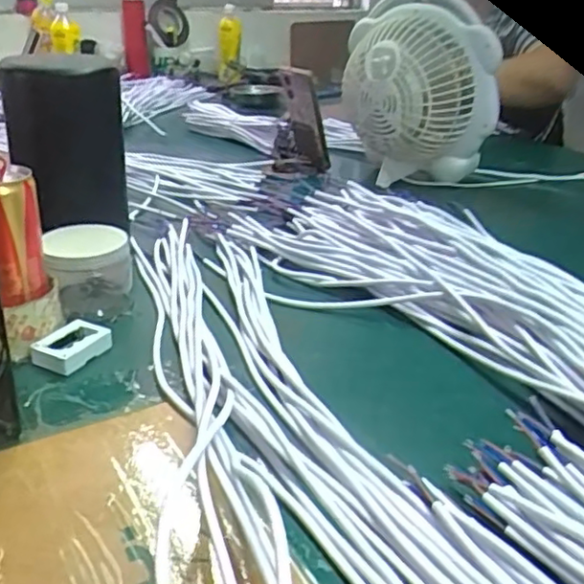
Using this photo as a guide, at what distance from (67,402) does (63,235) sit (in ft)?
0.61

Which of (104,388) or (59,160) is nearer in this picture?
(104,388)

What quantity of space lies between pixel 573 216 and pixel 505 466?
723mm

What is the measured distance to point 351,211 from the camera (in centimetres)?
76.6

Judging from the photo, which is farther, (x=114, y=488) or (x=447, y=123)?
(x=447, y=123)

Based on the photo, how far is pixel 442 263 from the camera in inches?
24.99

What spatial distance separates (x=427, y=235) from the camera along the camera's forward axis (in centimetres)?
67.7

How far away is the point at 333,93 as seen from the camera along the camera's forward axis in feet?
4.71

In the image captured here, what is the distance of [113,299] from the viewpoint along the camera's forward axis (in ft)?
2.12

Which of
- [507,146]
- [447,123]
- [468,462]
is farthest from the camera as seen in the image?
[507,146]

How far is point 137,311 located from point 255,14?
1.57 m

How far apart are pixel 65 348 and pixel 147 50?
1461 mm

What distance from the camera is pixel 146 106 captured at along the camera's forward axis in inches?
54.08

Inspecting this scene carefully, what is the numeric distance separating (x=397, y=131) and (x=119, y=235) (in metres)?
0.46

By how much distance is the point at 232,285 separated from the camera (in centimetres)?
66.4

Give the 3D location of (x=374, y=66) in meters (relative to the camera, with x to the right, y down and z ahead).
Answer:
(0.113, -0.309, 0.894)

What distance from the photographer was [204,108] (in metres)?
1.27

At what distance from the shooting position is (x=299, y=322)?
63.0cm

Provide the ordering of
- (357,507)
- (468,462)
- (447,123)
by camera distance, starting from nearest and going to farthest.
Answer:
(357,507) → (468,462) → (447,123)

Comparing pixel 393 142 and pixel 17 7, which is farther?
pixel 17 7

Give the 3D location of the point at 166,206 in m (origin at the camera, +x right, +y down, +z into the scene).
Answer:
(-0.169, -0.115, 0.870)

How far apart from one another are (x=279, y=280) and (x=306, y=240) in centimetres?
7.7

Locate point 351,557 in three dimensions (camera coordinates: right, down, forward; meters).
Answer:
(0.033, 0.147, 0.364)
